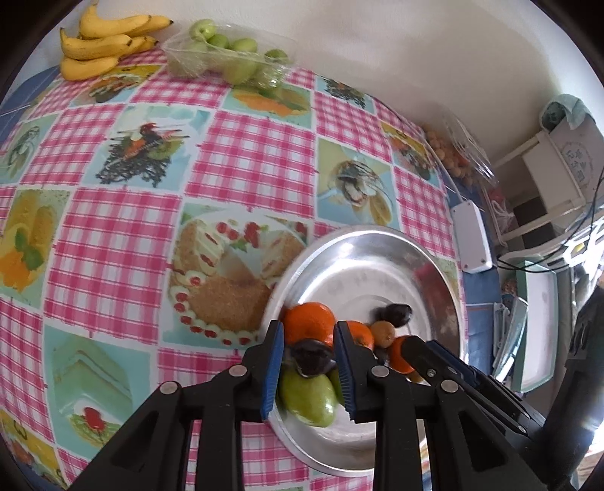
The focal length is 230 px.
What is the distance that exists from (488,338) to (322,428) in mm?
346

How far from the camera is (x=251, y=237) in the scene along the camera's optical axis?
19.1 centimetres

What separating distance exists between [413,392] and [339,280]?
0.477 ft

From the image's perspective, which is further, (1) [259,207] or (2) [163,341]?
(1) [259,207]

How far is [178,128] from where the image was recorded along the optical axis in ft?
0.615

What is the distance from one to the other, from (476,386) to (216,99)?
385 mm

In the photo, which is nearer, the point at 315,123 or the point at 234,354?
the point at 234,354

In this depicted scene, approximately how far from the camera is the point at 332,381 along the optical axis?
162 mm

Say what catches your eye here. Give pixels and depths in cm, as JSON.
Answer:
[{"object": "dark plum", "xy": [312, 359], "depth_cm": 13.5}, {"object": "green fruit", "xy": [308, 397], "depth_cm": 14.1}]

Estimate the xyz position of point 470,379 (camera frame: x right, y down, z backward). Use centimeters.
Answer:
(11.8, 8.1, -12.1)

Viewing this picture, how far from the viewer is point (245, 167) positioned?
207mm

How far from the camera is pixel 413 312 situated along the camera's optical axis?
24.1cm

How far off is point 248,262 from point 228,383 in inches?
4.98

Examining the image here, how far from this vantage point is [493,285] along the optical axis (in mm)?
358

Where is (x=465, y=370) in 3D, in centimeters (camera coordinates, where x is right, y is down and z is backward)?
(11.6, 7.7, -12.8)

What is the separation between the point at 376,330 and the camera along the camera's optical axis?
19.6 cm

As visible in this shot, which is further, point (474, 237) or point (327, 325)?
point (474, 237)

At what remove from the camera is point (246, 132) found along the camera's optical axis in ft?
0.714
